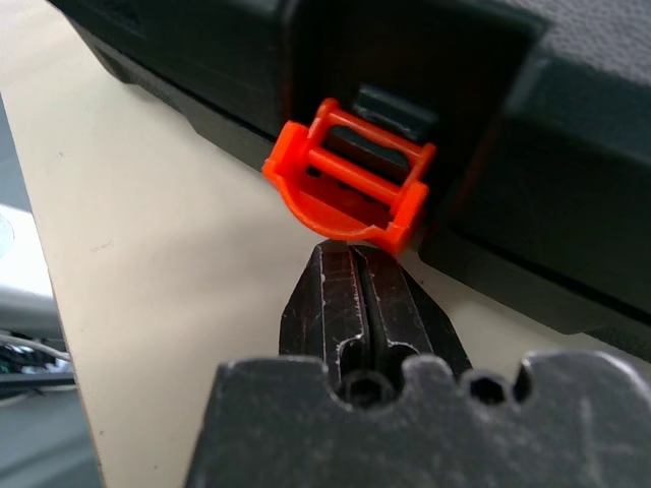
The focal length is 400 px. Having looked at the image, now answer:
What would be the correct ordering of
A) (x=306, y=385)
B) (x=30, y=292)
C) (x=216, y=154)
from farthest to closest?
(x=30, y=292), (x=216, y=154), (x=306, y=385)

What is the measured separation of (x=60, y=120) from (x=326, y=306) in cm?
12.6

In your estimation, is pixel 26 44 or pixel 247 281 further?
pixel 26 44

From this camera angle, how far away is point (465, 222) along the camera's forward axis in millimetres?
75

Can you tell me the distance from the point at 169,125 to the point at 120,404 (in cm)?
8.5

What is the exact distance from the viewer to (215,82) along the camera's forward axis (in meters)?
0.085

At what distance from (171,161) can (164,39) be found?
50 millimetres

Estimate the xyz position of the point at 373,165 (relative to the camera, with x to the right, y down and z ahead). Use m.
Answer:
(0.009, -0.014, 0.074)

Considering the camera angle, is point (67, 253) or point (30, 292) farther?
point (30, 292)

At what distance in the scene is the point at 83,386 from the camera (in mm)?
99

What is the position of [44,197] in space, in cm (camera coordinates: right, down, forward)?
(-8.6, -1.3, 12.4)

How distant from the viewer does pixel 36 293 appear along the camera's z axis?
287mm

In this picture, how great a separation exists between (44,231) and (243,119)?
0.074 metres

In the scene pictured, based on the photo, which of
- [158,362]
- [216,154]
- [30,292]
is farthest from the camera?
[30,292]

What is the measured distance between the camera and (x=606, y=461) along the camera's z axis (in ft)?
0.136

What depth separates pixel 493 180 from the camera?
6.4 cm

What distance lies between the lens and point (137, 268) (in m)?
0.111

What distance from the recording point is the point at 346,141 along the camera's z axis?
0.074 m

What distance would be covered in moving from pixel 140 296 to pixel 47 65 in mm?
106

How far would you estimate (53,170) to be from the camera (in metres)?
0.129

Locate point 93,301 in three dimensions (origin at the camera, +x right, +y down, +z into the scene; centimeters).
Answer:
(-6.2, 1.7, 10.8)

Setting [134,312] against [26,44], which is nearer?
[134,312]

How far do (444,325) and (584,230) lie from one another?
0.025 metres
